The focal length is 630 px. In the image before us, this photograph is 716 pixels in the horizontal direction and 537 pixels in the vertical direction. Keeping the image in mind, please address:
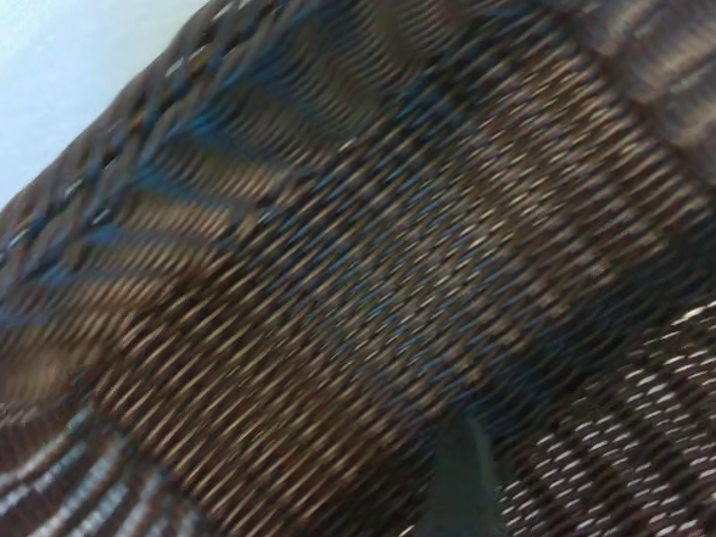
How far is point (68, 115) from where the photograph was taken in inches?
9.55

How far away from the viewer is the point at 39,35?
0.238 m

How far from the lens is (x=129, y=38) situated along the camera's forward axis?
0.776 ft

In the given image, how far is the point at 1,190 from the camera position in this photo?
0.826ft

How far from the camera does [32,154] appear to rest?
24.7 centimetres

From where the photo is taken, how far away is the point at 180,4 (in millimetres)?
232

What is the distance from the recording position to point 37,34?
23.8 centimetres

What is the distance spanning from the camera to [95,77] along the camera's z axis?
23.9 centimetres

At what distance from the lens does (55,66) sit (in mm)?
240

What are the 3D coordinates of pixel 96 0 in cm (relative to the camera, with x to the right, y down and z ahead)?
(-9.7, -10.0, 23.4)
